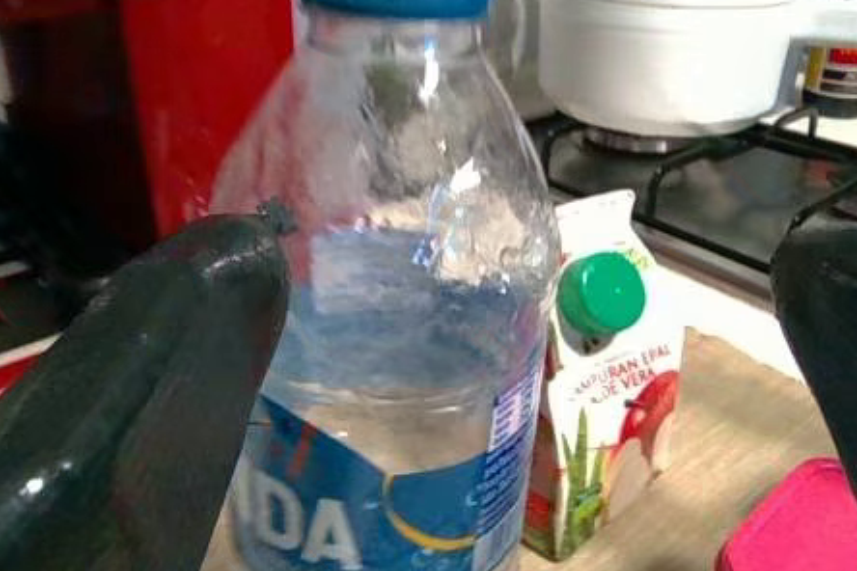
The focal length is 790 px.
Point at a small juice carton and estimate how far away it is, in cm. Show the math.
Position in the image: (601, 394)
Edge pixels: (593, 535), (628, 191)
Size in pixels = √((628 - 593)² + (535 - 191)²) = 346 px
Real size ≈ 12.1 cm
Distance from the camera = focal length · real size / size in pixels = 790 · 12.1 / 346 = 27.6 cm
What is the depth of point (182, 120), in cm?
31.3
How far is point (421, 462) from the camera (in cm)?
13.1
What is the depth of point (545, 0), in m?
0.596
